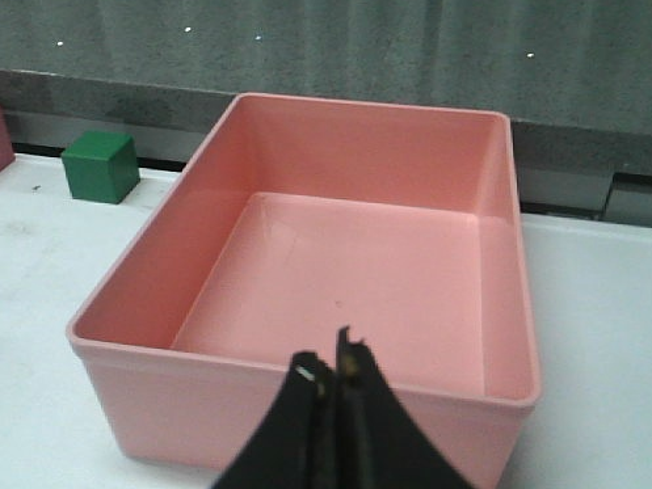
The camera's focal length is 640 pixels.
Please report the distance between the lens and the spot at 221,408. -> About 34.2 cm
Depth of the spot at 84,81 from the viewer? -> About 62.1 cm
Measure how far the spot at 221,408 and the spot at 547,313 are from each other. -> About 27.6 cm
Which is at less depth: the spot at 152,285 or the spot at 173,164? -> The spot at 152,285
